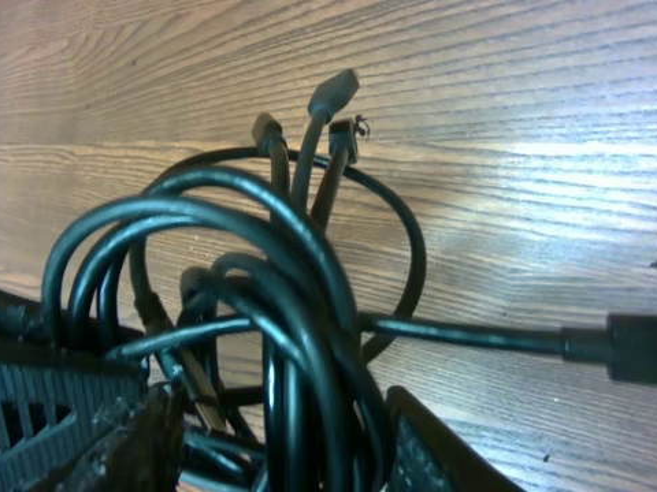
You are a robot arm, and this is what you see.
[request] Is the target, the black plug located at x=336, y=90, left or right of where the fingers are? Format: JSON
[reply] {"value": "right"}
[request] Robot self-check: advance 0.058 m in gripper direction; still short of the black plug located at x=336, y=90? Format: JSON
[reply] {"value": true}
